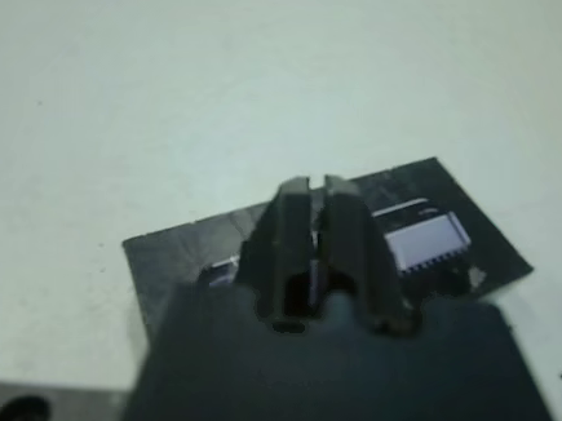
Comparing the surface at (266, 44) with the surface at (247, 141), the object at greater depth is the surface at (266, 44).
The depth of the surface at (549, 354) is 12.0 cm.
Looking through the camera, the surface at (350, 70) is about 22.1 cm away.
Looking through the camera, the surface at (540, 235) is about 15.4 cm away.
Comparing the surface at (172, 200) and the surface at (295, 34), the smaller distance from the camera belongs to the surface at (172, 200).
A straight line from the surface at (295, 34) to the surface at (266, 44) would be 2.5 cm long.
